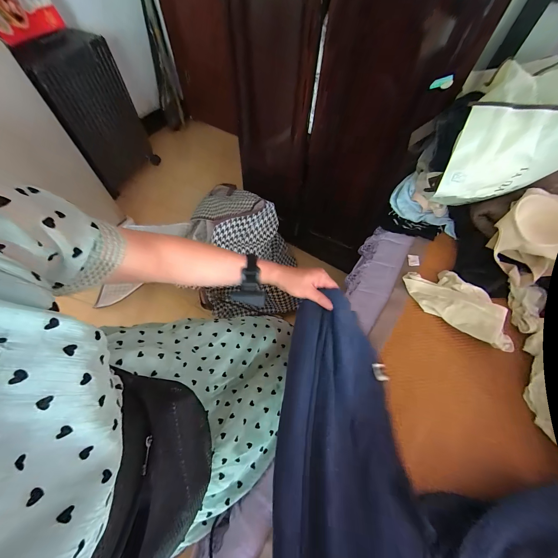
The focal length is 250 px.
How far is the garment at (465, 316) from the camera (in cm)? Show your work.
Edge pixels: (403, 280), (512, 340)
True size: about 29.9 cm
Size in pixels = sqrt((512 - 403)^2 + (340 - 280)^2) = 124 px
Depth = focal length * true size / size in pixels = 250 * 29.9 / 124 = 60.3 cm
